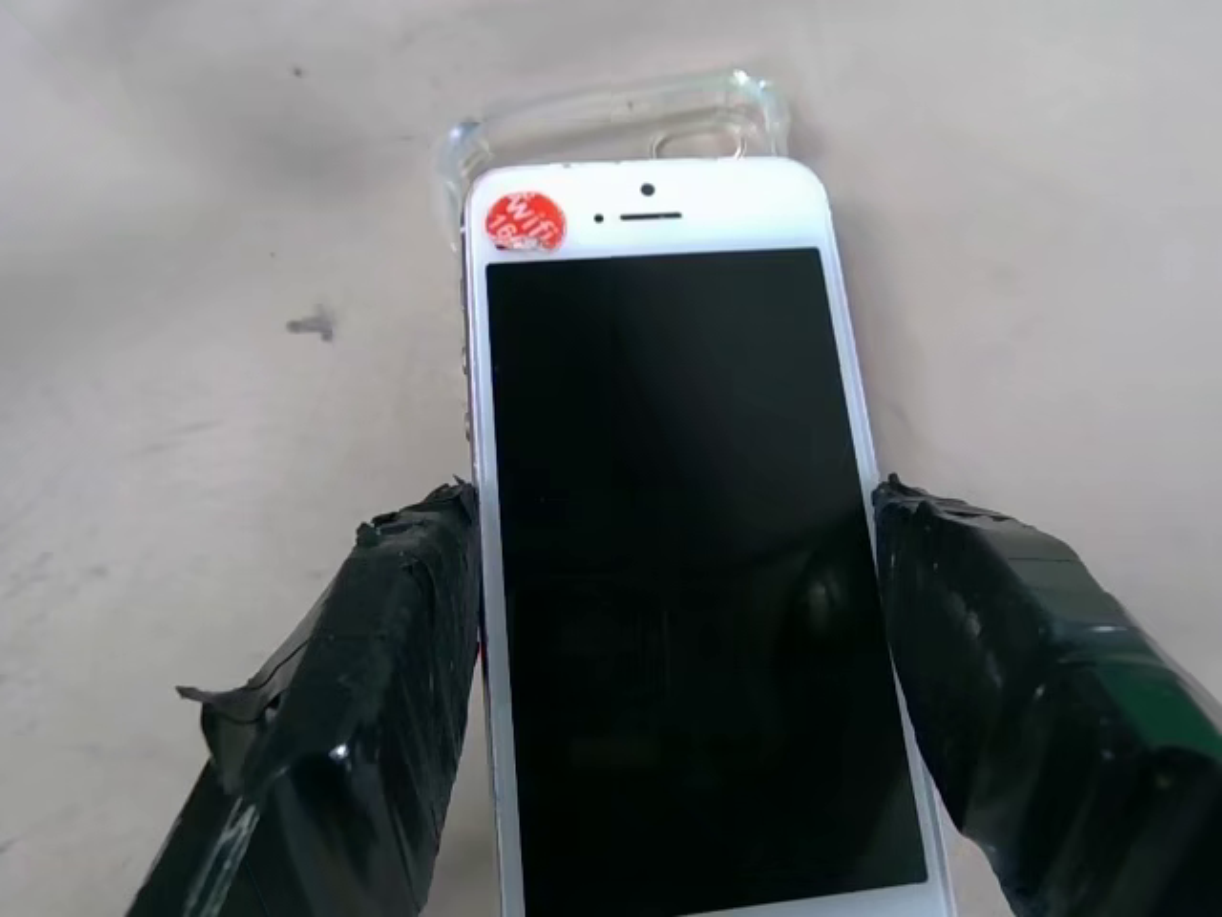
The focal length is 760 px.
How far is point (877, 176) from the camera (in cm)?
13.0
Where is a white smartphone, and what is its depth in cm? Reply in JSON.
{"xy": [701, 744], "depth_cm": 9.0}
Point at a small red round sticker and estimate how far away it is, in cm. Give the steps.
Pixel: (524, 220)
Edges: (485, 220), (564, 220)
Apparent size = 564 - 485 = 79 px
True size ≈ 1.2 cm
Distance = focal length * true size / apparent size = 760 * 1.2 / 79 = 11.5 cm
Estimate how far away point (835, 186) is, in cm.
13.0
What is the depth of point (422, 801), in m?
0.068
